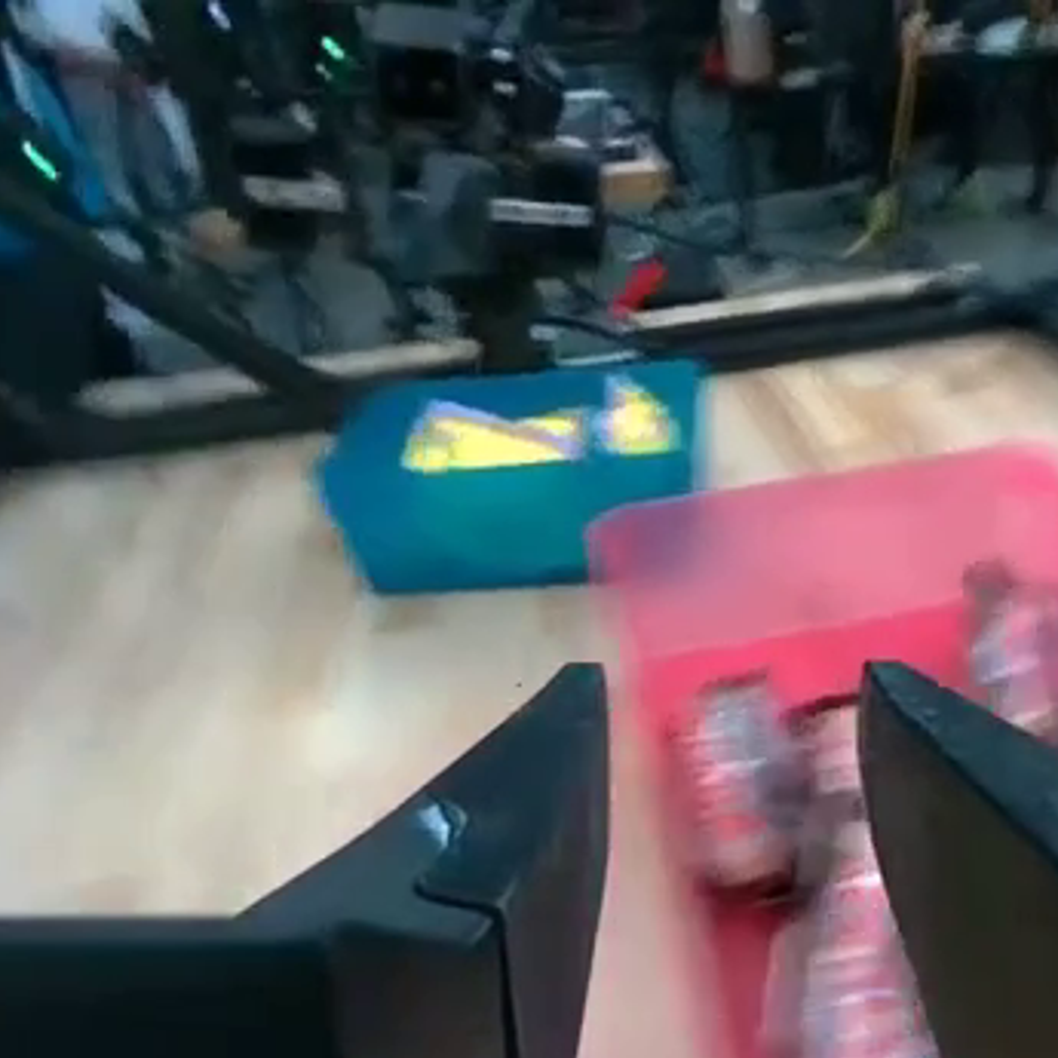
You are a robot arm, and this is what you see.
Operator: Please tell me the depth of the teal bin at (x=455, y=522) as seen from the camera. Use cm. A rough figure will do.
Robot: Roughly 46 cm.
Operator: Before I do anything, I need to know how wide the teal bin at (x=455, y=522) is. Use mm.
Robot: About 171 mm across.
